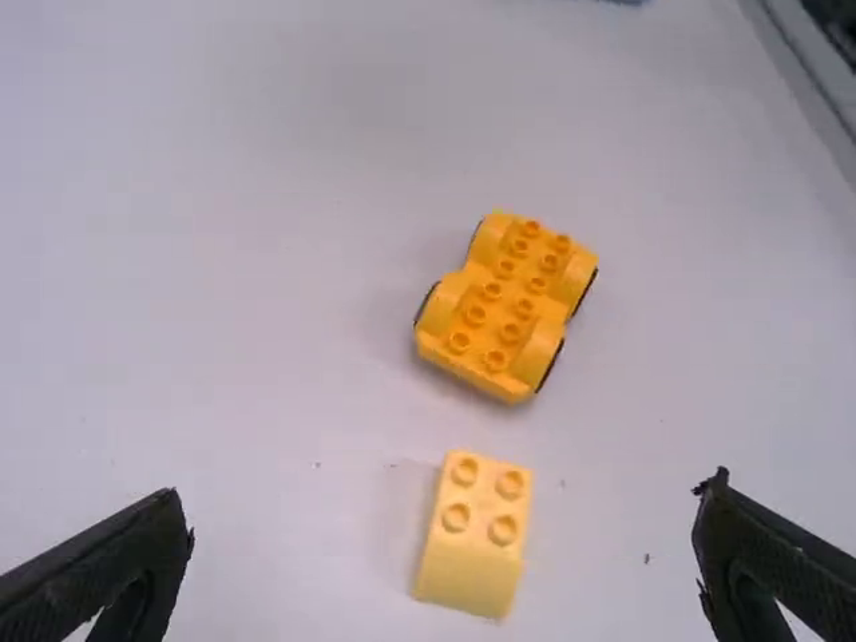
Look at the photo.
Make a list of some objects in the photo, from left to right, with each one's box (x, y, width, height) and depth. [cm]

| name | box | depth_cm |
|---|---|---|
| yellow toy brick | [413, 451, 119, 168] | 17.1 |
| yellow toy brick | [415, 211, 183, 193] | 22.5 |

